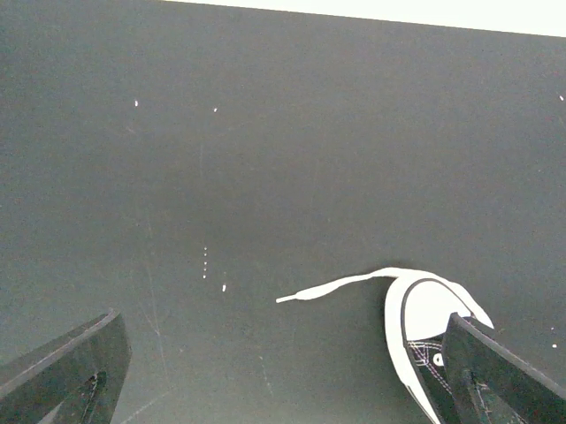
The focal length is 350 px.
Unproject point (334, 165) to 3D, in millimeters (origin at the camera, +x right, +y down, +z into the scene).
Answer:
(58, -56, 390)

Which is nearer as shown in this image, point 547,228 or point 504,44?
point 547,228

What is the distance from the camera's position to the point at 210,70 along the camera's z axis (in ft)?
1.378

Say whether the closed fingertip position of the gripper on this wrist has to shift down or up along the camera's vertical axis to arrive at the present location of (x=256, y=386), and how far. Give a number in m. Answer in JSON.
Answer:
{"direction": "down", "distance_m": 0.108}

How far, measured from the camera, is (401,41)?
1.661 feet

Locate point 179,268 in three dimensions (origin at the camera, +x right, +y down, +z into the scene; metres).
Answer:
(-0.095, 0.048, 0.313)

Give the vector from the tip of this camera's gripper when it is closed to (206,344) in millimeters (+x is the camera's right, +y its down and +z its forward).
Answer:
(-65, 76, 194)

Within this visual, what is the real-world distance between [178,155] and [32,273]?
0.552 ft

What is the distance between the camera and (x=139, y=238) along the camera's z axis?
31.8 cm

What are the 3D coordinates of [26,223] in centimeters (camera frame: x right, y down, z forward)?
(-23.1, 0.8, 30.7)

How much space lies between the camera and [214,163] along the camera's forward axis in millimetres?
365

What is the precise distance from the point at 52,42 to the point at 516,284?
58.8cm

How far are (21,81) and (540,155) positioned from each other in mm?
634

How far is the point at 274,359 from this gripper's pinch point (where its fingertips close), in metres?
0.218

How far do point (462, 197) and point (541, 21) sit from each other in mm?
394

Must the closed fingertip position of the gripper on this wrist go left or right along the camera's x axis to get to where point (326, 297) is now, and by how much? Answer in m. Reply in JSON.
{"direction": "right", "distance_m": 0.040}

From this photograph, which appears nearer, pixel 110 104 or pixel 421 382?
pixel 421 382

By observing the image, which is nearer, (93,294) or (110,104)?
(93,294)

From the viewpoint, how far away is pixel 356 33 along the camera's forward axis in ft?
1.633

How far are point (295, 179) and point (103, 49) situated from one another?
11.04 inches

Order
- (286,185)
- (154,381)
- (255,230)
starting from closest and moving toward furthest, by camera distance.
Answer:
(154,381) → (255,230) → (286,185)

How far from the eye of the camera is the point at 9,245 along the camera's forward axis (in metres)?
0.297

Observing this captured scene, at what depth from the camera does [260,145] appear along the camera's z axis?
1.263ft

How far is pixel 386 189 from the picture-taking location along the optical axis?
0.388m

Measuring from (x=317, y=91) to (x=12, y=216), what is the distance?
35.1 cm

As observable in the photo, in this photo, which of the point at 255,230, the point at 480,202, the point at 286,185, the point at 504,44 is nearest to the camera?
the point at 255,230

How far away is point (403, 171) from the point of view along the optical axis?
0.403 m
